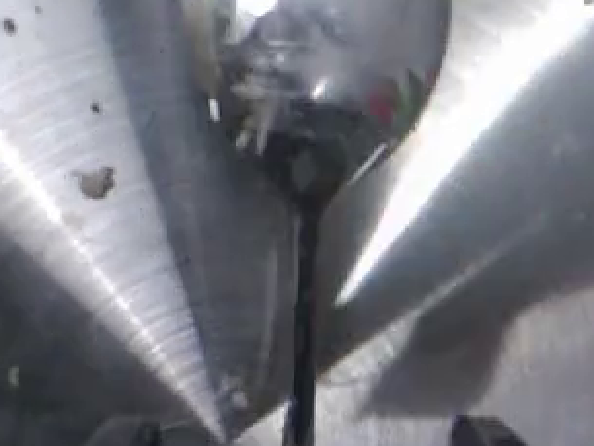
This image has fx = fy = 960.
**Are the camera and pixel (211, 185) separated by more than 10 inches?**
no

**Pixel (458, 341) — depth? Round it.**
6 inches

**Distance from camera to pixel (520, 137): does it exceed 3 inches?**
yes

**Work out how far pixel (164, 59) is from the camera's viewpoint. Round it.**
6 inches

**How much distance separates the camera from pixel (283, 180)? Round it.**
5 inches

**how far is it pixel (32, 18) to pixel (458, 341)
Round it.**
3 inches

